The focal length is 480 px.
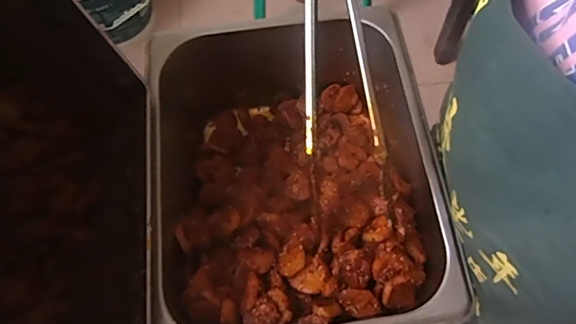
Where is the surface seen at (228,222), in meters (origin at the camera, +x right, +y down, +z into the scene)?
(-0.054, 0.055, 0.454)

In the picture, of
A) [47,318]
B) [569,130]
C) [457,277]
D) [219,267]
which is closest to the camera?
[569,130]

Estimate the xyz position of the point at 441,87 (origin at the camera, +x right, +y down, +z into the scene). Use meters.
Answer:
(0.443, -0.218, 1.361)

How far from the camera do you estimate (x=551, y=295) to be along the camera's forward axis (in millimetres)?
283

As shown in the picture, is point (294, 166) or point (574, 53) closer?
point (574, 53)

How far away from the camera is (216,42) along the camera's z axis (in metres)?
0.512

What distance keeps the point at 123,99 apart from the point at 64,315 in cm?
23.0

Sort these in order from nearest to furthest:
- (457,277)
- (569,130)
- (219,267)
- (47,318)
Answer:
(569,130), (457,277), (219,267), (47,318)

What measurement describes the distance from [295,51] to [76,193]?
292 mm

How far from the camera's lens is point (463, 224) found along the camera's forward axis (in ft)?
1.128

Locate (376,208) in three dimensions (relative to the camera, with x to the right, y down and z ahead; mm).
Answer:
(82, 42, 444)

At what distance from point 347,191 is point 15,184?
388 mm

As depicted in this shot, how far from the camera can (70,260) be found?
526mm

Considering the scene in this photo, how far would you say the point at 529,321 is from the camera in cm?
32.5

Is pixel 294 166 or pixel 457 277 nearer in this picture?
pixel 457 277

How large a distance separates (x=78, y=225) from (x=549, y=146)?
0.479 metres

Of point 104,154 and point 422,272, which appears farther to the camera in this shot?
point 104,154

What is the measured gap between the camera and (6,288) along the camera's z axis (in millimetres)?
518

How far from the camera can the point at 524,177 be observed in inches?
9.40

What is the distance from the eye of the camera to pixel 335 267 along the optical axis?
0.412 meters

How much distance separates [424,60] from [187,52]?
109.8 cm

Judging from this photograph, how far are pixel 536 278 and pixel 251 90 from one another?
0.393m

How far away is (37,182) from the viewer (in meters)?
0.568
